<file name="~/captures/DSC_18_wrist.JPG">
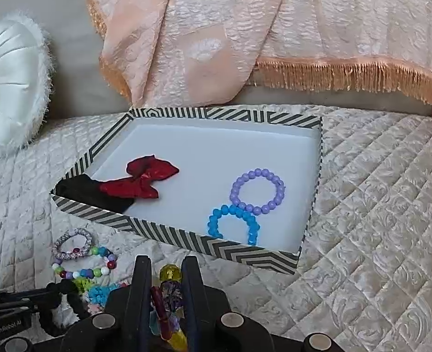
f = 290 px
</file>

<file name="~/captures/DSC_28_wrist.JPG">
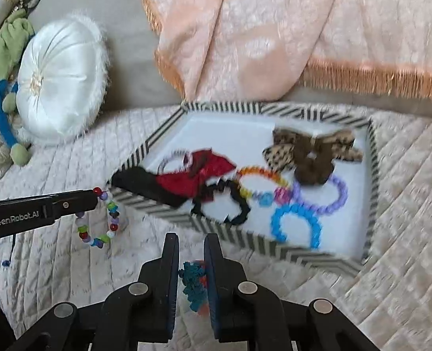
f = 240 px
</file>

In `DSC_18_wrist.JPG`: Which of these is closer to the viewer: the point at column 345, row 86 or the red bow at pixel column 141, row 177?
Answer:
Between the point at column 345, row 86 and the red bow at pixel column 141, row 177, the one closer to the camera is the red bow at pixel column 141, row 177.
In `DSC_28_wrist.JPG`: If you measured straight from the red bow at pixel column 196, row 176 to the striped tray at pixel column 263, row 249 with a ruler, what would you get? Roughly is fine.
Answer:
From the red bow at pixel column 196, row 176 to the striped tray at pixel column 263, row 249 it is 0.13 m.
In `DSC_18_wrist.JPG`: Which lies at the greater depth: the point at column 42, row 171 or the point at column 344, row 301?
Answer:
Of the point at column 42, row 171 and the point at column 344, row 301, the one sitting further away is the point at column 42, row 171.
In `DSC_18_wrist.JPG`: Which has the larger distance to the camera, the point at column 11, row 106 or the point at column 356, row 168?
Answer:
Ranking the point at column 11, row 106 and the point at column 356, row 168 by depth, the farther comes out as the point at column 11, row 106.
